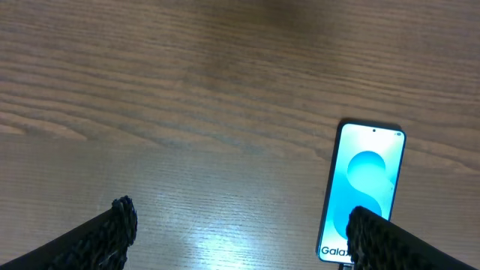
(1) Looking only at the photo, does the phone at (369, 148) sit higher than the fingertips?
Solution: Yes.
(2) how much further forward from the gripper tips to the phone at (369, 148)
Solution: 15.7 centimeters.
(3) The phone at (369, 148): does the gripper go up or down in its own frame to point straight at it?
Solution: Down.
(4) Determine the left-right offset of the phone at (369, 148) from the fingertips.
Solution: Right: 13.7 centimeters.
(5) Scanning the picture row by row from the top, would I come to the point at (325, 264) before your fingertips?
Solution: No.
